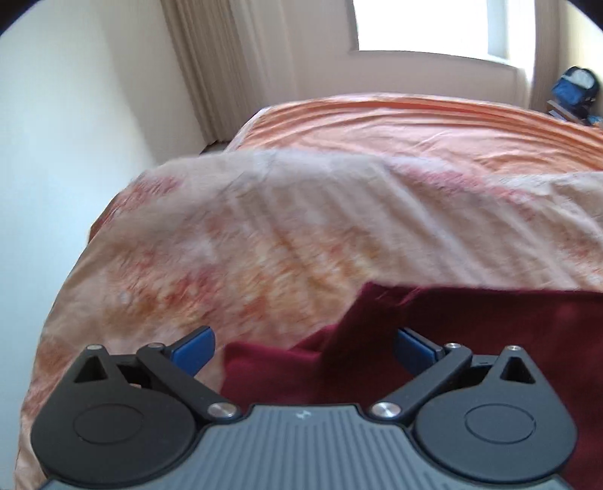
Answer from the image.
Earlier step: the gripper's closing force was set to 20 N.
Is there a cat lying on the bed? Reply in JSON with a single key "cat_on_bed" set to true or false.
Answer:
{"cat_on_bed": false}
quick q: the dark red garment near (471,332) under 40 cm from the cam?
Answer:
yes
The surface at (162,198) from the dark red garment near (471,332), distance (cm)?
Answer:
approx. 38.0 cm
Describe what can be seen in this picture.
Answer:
A gripper with two dark, blue-tipped fingers is in front of a bed covered with patterned and striped bedding. A dark red cloth lies on the near part of the bed. Behind the bed are a bright window, a curtain and a blue bag off to the right.
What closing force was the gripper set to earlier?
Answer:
20 N
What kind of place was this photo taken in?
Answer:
It looks like a bedroom, with the camera facing a bed.
Distance between the surface at (108,274) and the orange sheet near (415,124) please
Use cm.
Answer:
approx. 90.6 cm
